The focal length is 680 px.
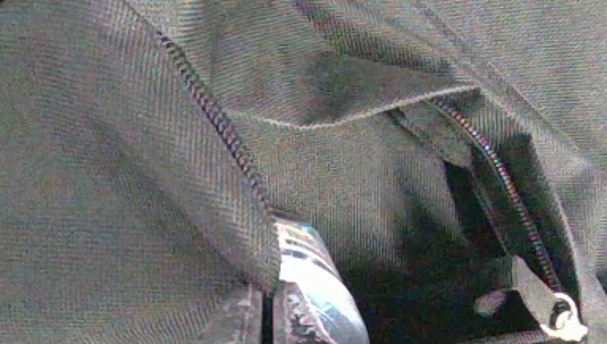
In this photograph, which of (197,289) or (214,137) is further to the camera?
(197,289)

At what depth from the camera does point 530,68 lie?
8.50 inches

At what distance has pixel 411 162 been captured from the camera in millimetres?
230

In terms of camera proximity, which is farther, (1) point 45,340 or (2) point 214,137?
(1) point 45,340

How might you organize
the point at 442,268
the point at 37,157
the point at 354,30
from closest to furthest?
the point at 37,157 < the point at 354,30 < the point at 442,268

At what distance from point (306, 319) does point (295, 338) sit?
0.010 meters

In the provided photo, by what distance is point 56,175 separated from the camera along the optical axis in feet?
0.551

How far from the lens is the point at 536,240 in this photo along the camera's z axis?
0.706ft

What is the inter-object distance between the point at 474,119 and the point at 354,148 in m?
0.039

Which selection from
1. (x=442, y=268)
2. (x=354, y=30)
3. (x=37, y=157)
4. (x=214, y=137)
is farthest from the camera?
(x=442, y=268)

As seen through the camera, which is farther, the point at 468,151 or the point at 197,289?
the point at 468,151

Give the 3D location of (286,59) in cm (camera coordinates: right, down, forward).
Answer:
(-0.5, -3.2, 19.5)

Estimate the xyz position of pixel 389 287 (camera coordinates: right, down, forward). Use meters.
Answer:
(0.029, 0.040, 0.236)

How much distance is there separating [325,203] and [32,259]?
95 millimetres

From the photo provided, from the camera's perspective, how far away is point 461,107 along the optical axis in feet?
0.694

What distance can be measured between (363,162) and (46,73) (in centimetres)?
10.8

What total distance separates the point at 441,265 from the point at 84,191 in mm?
128

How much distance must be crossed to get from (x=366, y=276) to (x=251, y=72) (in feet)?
0.282

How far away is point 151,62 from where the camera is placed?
0.457ft

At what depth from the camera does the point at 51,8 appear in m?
0.152

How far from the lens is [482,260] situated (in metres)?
0.233

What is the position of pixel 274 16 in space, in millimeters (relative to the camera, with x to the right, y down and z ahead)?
(-8, -42, 189)

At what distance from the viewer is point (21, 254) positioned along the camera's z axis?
173 millimetres
